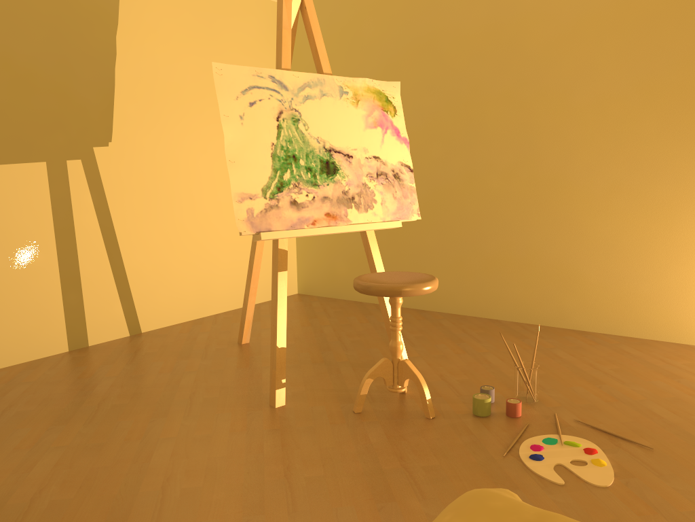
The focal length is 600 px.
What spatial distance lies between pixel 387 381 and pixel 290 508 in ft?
2.71

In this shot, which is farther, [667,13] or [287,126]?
[667,13]

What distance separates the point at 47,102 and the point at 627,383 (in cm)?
329

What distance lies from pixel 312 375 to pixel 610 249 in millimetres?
1913

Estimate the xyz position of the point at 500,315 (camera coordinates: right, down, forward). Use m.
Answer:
(1.01, 0.36, 3.99)

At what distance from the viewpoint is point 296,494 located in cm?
185

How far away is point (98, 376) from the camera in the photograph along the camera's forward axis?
3.00m

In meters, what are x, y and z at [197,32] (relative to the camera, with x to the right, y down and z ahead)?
(-1.01, -1.54, 4.05)

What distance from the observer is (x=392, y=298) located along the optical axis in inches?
96.4

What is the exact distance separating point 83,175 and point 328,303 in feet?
6.49

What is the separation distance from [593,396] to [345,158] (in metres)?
1.53

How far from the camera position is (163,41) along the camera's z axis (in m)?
3.84

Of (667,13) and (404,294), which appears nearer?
(404,294)

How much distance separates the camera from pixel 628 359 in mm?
3108

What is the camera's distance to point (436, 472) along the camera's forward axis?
77.6 inches

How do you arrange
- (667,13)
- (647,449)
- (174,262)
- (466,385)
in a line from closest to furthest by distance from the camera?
(647,449) → (466,385) → (667,13) → (174,262)

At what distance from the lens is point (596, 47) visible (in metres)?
3.44

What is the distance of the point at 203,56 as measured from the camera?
4.11m

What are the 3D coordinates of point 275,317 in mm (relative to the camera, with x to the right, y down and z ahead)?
(-312, 242, 2601)

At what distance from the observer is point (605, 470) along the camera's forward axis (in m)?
1.95

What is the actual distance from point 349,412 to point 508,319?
1.83 metres

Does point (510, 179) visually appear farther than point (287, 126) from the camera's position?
Yes

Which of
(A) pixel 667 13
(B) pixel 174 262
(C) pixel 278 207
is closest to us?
(C) pixel 278 207
